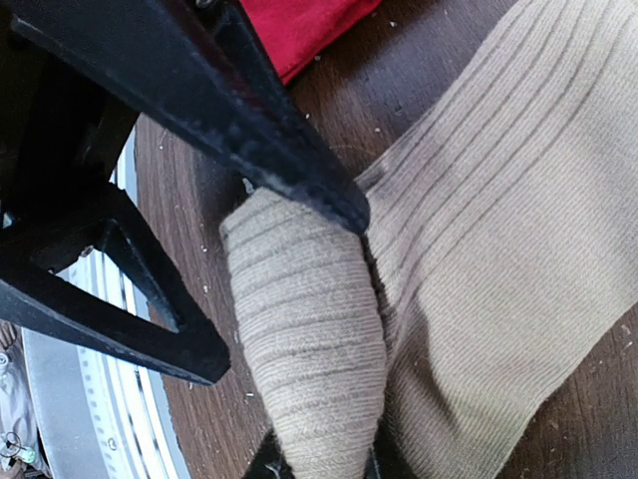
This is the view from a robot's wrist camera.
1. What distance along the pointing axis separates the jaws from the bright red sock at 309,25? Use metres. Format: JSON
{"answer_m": 0.063}
